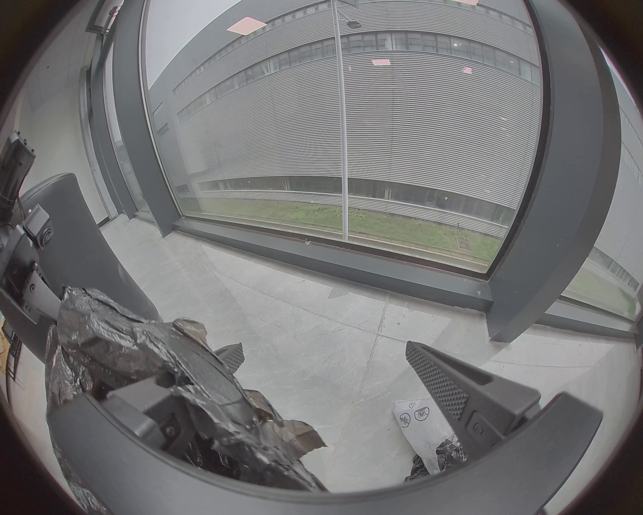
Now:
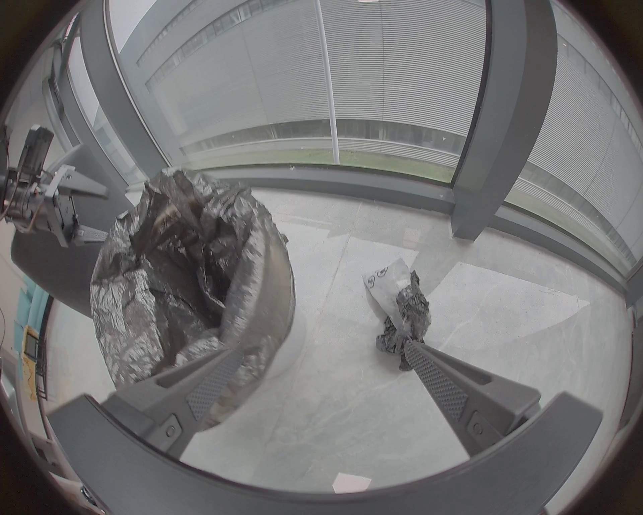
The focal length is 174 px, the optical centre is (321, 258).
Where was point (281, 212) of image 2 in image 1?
[291, 298]
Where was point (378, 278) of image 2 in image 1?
[416, 420]
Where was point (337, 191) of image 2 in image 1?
[359, 280]
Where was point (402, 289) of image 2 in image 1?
[445, 439]
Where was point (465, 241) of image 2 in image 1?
[502, 344]
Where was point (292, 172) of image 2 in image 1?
[308, 248]
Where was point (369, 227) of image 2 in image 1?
[399, 333]
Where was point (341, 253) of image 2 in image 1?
[364, 371]
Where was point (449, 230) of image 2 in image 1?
[485, 332]
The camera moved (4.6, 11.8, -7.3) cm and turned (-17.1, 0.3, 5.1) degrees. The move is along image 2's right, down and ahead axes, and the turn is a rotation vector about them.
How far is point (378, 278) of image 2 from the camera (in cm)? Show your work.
In image 1: (416, 420)
Lens distortion: too large to triangulate
Estimated depth ≈ 29.7 cm
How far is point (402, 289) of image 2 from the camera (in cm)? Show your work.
In image 1: (445, 439)
Lens distortion: too large to triangulate
Estimated depth ≈ 25.7 cm
